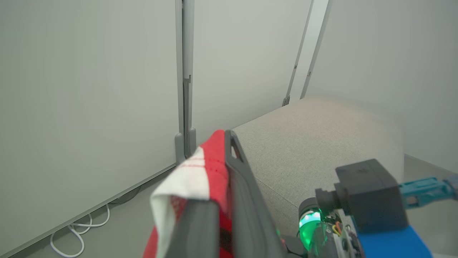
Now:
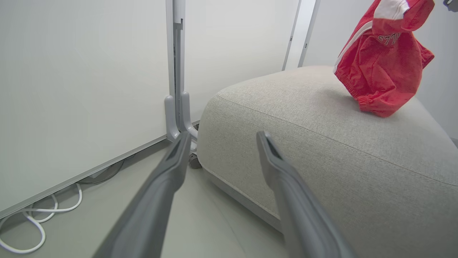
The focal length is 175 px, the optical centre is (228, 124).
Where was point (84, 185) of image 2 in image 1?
[111, 204]
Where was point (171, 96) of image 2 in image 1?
[180, 133]
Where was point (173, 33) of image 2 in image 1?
[182, 86]
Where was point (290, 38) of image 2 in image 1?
[295, 66]
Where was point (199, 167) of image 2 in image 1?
hidden
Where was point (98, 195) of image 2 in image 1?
[122, 214]
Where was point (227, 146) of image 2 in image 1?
hidden
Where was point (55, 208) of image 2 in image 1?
[91, 223]
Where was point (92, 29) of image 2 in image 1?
[122, 98]
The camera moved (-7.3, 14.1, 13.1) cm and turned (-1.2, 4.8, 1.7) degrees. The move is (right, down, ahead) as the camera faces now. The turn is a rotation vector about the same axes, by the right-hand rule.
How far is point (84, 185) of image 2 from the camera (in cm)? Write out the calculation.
Same point in image 1: (111, 204)
Lens distortion: too large to triangulate
Depth by eye ≈ 54.9 cm
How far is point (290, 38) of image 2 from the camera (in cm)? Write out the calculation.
Same point in image 1: (295, 66)
Lens distortion: small
Corrected for the turn = (295, 66) rotated by (1.2, -4.8, -1.7) degrees = (277, 62)
Shift in y = 62 − 38 = 24 px
Pixels from centre = 62 − 124 = -62 px
Depth = (focal length × move down − pixels from centre × move ahead) / shift = (175 × 14.1 − (-62) × 13.1) / 24 = (2467.5 − (-812.2)) / 24 = 3279.7 / 24 = 136.7 cm
